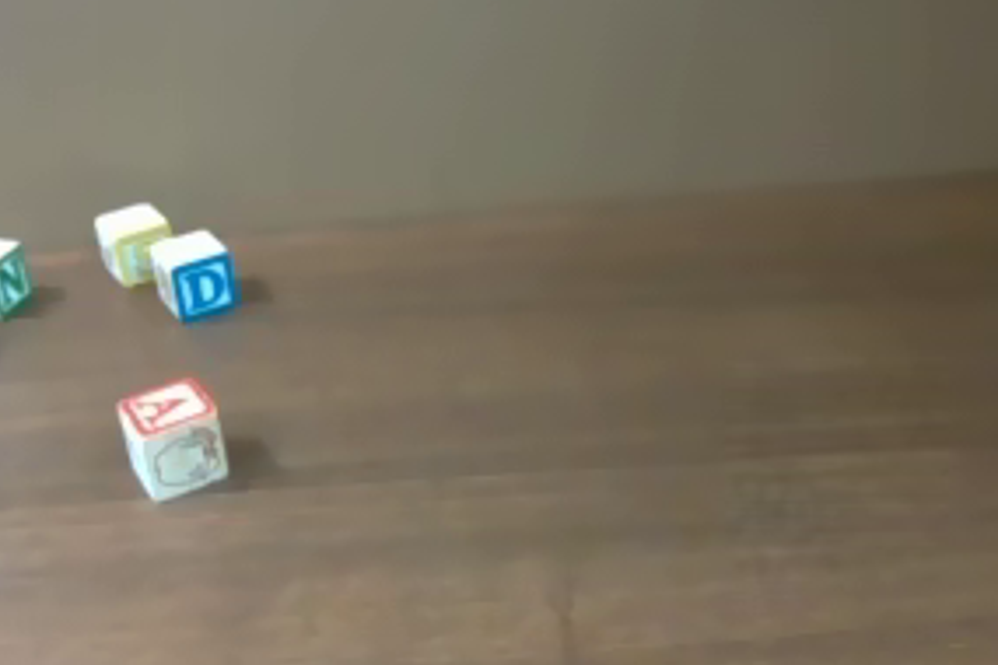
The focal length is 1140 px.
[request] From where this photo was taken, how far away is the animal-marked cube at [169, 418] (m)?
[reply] The depth is 0.42m.
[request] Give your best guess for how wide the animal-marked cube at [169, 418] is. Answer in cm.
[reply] About 3cm across.
